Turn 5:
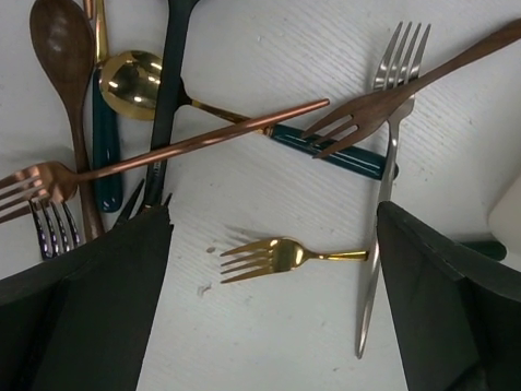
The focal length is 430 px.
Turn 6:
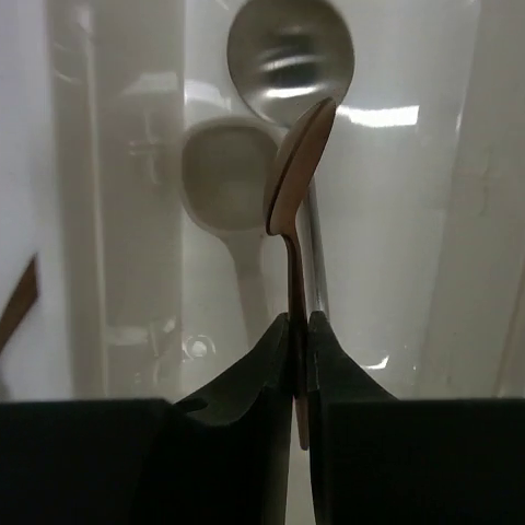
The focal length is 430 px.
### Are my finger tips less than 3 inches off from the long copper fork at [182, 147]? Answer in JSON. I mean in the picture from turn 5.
{"result": false}

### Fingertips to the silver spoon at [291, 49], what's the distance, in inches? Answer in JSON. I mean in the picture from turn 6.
{"result_in": 4.0}

